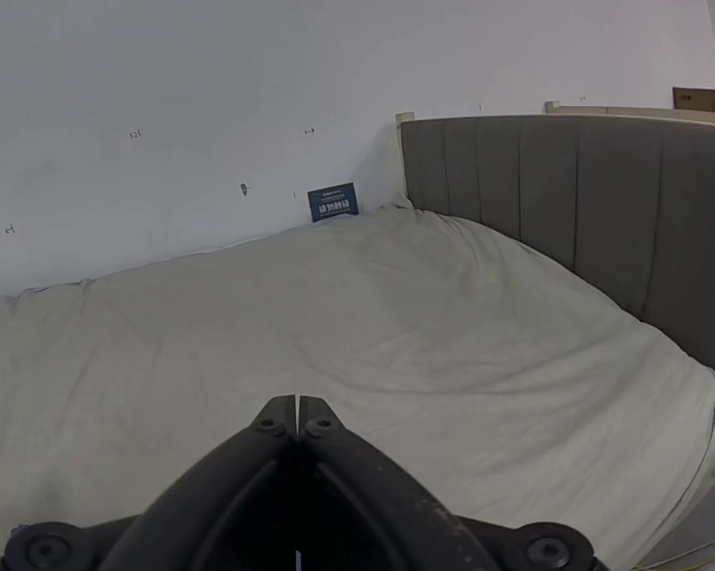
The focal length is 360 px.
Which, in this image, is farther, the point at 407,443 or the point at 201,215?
the point at 201,215

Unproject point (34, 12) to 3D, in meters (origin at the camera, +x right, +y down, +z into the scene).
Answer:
(-1.129, -0.960, 0.660)

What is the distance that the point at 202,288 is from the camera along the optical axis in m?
0.851

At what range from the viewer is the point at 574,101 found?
1.487 m

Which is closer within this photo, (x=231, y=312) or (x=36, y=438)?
(x=36, y=438)

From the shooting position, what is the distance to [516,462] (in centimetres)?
34.0

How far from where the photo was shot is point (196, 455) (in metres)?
0.392

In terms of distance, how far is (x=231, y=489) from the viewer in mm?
65

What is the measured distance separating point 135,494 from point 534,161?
0.816 metres

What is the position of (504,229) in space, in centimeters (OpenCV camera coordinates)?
(33.0, -11.7, 76.8)

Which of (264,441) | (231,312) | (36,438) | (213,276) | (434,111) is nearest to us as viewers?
(264,441)

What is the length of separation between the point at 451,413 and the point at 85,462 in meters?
0.482

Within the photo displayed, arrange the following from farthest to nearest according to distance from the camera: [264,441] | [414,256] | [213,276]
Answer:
[213,276] > [414,256] > [264,441]

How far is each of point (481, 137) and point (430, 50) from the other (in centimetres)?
71.9

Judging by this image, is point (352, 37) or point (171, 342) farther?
point (352, 37)

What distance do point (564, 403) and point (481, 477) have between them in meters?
0.142

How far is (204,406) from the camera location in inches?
18.57

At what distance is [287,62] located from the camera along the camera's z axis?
106.7 centimetres

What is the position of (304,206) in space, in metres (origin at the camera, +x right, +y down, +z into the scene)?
(-0.190, -0.287, 1.279)

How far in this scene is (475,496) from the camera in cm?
31.7

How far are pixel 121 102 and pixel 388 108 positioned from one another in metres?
0.966

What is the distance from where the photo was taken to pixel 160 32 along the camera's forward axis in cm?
88.3

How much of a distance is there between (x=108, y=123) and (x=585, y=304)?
1407 millimetres
